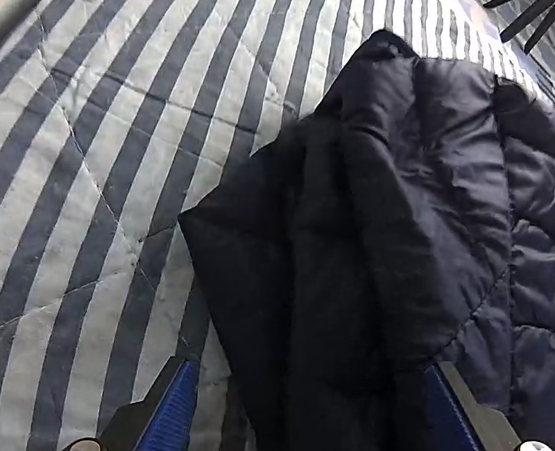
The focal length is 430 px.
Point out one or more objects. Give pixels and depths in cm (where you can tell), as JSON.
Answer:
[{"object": "dark navy quilted jacket", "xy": [415, 250]}, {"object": "blue-and-white striped bed cover", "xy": [41, 207], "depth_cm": 14.1}]

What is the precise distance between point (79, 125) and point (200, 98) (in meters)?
0.061

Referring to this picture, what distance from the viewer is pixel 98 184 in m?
0.155

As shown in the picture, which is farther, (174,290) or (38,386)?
(174,290)

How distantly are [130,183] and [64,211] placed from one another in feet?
0.095

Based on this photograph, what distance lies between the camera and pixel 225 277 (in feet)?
0.542

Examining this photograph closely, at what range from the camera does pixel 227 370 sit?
6.25 inches

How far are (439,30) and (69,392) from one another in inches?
16.50

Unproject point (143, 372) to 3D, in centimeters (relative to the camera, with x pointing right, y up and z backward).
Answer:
(-4.7, -5.0, -13.8)

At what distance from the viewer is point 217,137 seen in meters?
0.194

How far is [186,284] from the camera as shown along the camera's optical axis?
0.525 ft

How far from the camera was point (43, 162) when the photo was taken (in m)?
0.147

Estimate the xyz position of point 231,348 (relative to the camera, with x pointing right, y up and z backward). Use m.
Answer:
(-0.018, -0.046, -0.158)

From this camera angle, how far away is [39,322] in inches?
4.99

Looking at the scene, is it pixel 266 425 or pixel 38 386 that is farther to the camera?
pixel 266 425

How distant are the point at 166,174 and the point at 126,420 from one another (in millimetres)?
112

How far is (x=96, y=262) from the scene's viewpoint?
0.471ft

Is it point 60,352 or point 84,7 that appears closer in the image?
point 60,352
